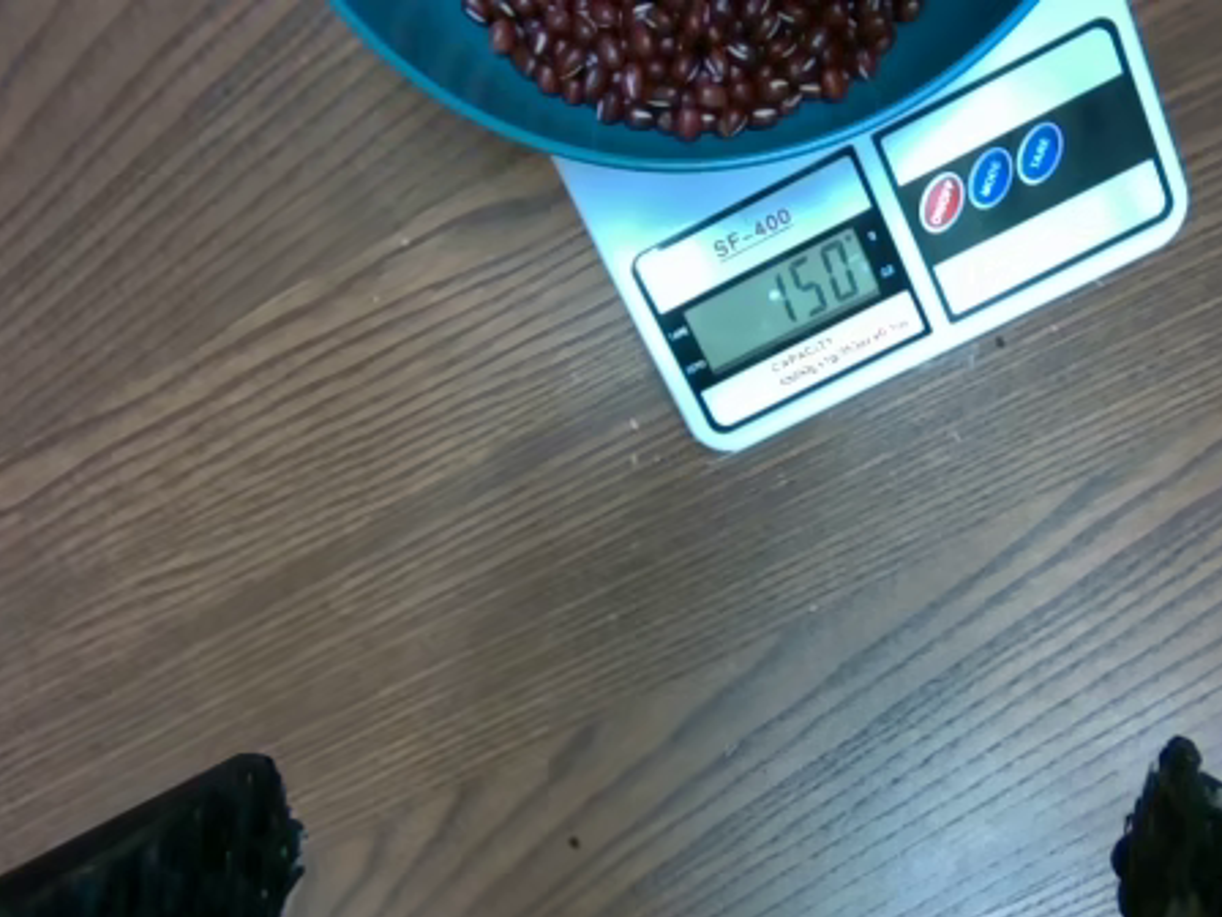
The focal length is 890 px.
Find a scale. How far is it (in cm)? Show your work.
Location: (816, 268)
Endpoints: (631, 311), (1168, 134)
Apparent size = √((1168 - 631)² + (311 - 134)²) = 565 px
Real size ≈ 15.4 cm
Depth = focal length × real size / apparent size = 890 × 15.4 / 565 = 24.3 cm
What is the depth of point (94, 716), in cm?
29.8
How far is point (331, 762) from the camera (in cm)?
29.9
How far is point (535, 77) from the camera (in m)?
0.209
